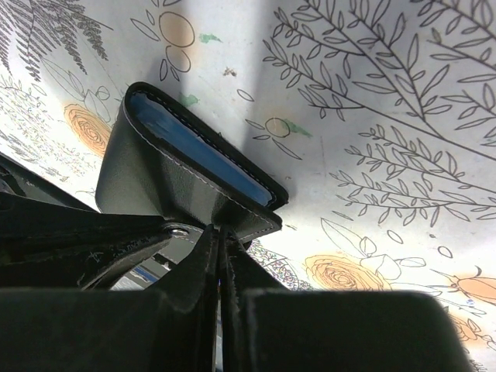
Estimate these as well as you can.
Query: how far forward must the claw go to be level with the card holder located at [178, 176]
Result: 0.005 m
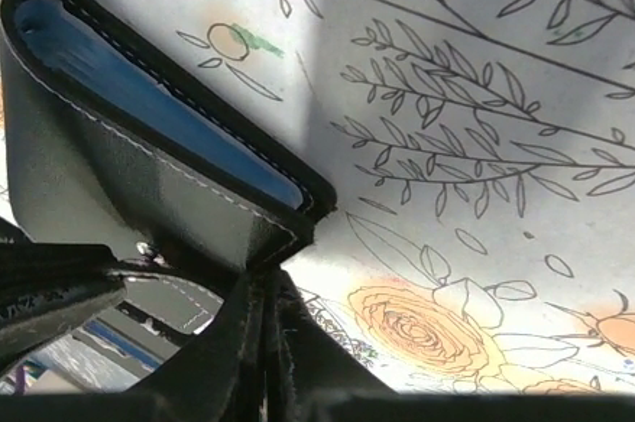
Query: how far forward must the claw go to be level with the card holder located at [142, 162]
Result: 0.006 m
